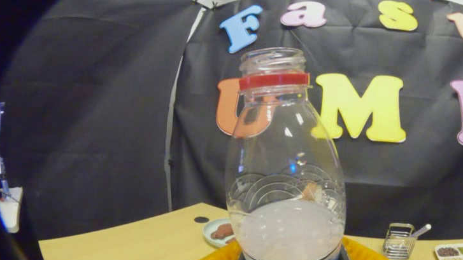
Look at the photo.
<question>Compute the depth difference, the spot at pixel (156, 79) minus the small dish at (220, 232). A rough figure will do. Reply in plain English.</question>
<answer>The depth offset of the spot at pixel (156, 79) relative to the small dish at (220, 232) is 565 millimetres.</answer>
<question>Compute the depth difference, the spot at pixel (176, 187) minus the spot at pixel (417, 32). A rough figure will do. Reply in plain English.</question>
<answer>The depth offset of the spot at pixel (176, 187) relative to the spot at pixel (417, 32) is 557 millimetres.</answer>
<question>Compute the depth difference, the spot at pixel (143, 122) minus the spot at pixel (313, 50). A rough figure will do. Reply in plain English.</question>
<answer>The depth offset of the spot at pixel (143, 122) relative to the spot at pixel (313, 50) is 233 millimetres.</answer>
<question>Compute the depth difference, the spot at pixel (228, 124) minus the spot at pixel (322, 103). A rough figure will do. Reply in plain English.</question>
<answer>The depth offset of the spot at pixel (228, 124) relative to the spot at pixel (322, 103) is 242 millimetres.</answer>
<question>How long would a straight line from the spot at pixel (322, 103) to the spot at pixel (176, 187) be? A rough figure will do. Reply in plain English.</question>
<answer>Measured in 3D, the distance from the spot at pixel (322, 103) to the spot at pixel (176, 187) is 887 millimetres.</answer>
